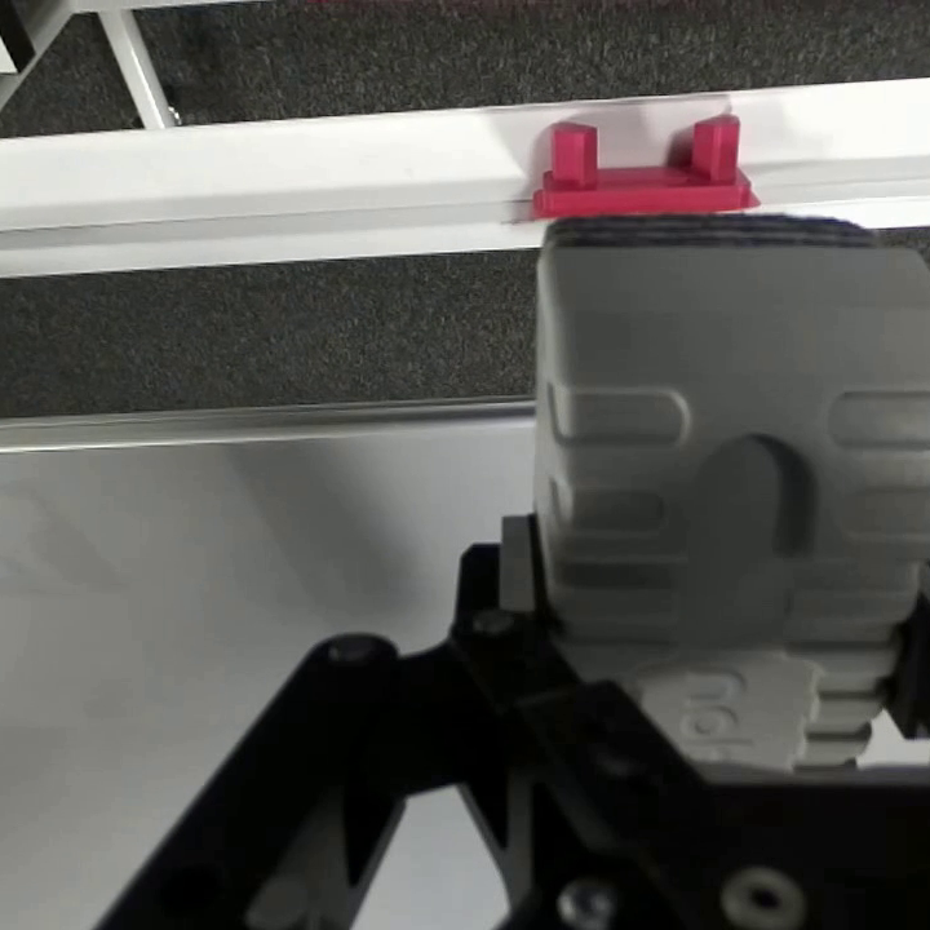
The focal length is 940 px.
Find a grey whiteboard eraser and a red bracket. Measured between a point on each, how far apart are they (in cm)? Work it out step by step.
Grey whiteboard eraser: at (742, 323), depth ≈ 12.0 cm
Red bracket: at (645, 190), depth ≈ 65.6 cm
Offset in the image plane ≈ 18.1 cm
Depth offset = 65.6 - 12.0 = 53.6 cm
Total distance = sqrt(offset in the image plane^2 + depth offset^2) = sqrt(18.1^2 + 53.6^2) = 56.6 cm
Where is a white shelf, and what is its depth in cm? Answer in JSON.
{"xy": [225, 175], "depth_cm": 67.5}
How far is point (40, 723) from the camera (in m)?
0.42
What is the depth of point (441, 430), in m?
0.53
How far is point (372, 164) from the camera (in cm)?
67.5
